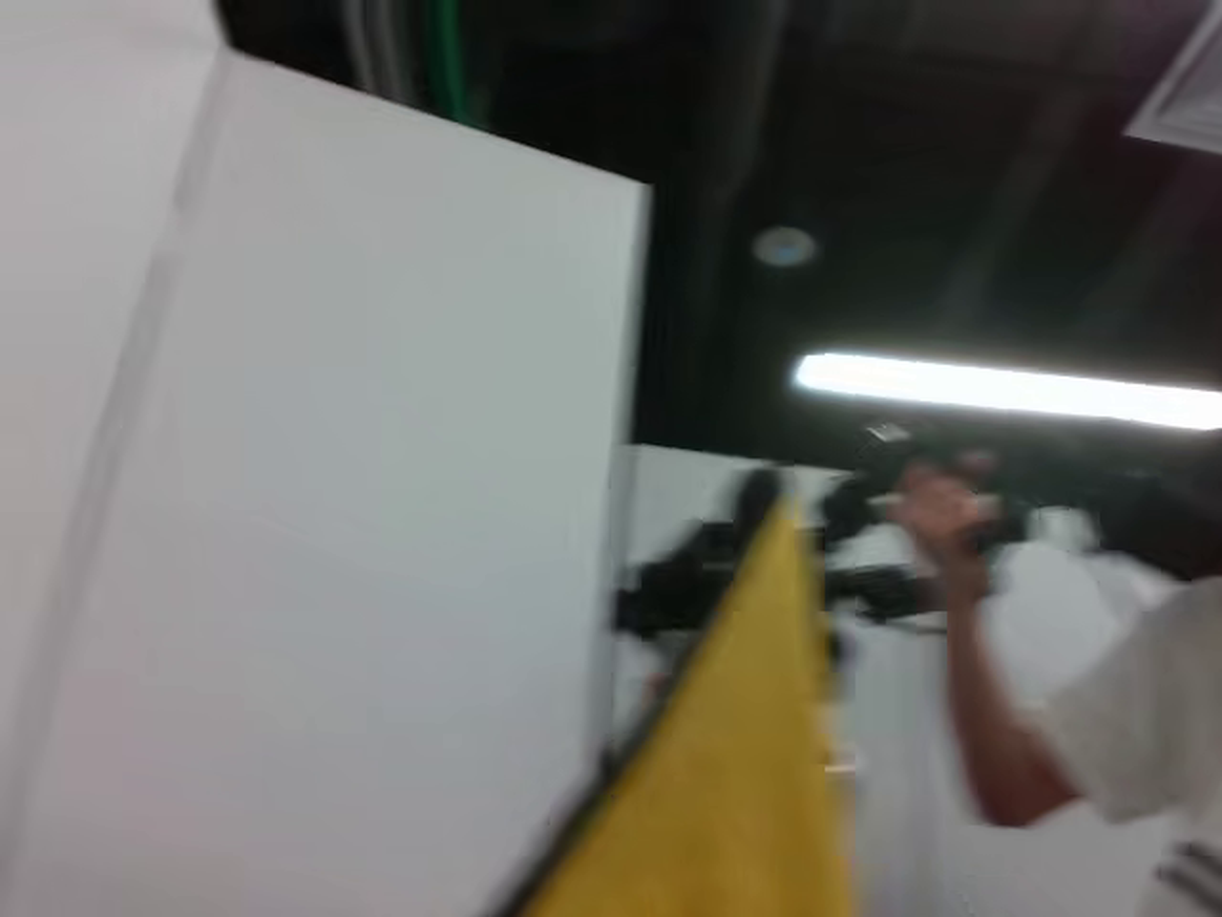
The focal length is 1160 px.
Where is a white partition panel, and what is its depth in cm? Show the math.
Position in the image: (365, 537)
Edge pixels: (87, 475), (603, 631)
Apparent size = √((603 − 87)² + (631 − 475)²) = 539 px
Real size ≈ 39.1 cm
Distance from the camera = focal length × real size / apparent size = 1160 × 39.1 / 539 = 84.1 cm
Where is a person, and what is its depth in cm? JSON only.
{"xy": [1108, 709], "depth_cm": 100.0}
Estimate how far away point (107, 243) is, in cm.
84.5
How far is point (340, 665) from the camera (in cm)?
84.1
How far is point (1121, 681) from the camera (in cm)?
100.0
